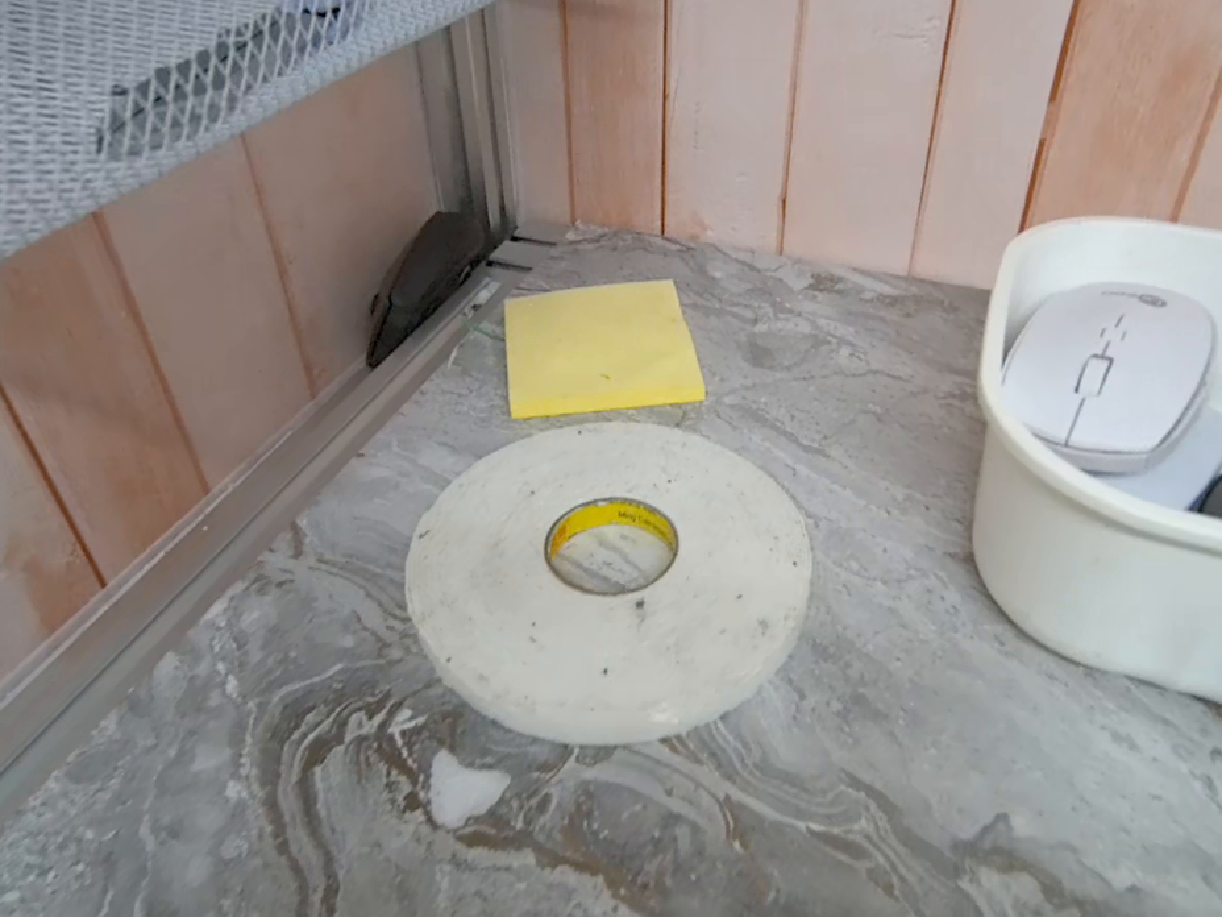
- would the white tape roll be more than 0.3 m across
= No.
